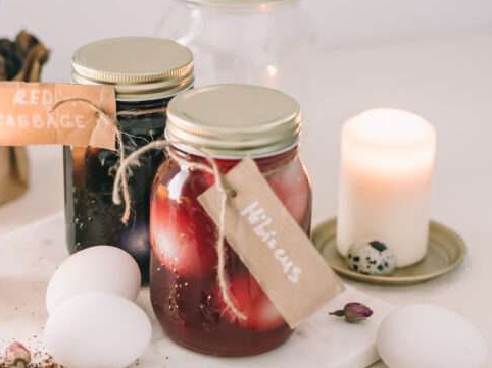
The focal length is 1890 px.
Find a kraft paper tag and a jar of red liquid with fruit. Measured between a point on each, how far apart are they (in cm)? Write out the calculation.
Kraft paper tag: pixel (272, 244), depth ≈ 95.3 cm
Jar of red liquid with fruit: pixel (196, 231), depth ≈ 97.0 cm
Difference across the image ≈ 3.8 cm
Depth difference = 97.0 - 95.3 = 1.7 cm
Distance = √(difference across the image² + depth difference²) = √(3.8² + 1.7²) = 4.2 cm
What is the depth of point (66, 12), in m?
1.468
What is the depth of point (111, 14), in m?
1.497
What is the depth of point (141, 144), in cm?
103.7
